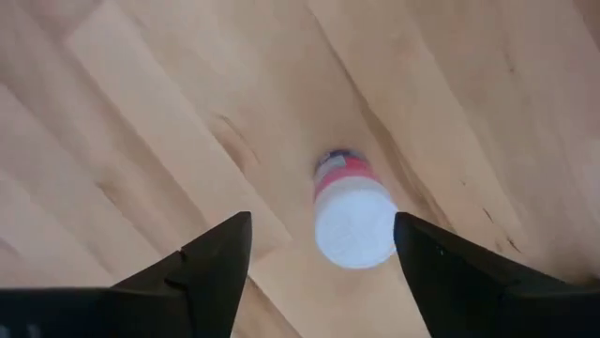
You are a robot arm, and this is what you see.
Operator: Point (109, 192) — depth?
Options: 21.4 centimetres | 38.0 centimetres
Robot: 21.4 centimetres
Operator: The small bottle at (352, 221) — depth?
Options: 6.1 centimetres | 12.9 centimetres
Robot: 12.9 centimetres
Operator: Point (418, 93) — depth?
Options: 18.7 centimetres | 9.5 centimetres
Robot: 18.7 centimetres
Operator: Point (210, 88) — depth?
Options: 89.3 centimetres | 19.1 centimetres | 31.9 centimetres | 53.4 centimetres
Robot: 19.1 centimetres
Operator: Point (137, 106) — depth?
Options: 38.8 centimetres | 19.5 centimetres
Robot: 19.5 centimetres
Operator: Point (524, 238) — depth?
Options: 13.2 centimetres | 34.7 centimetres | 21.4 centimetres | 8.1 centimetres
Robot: 21.4 centimetres
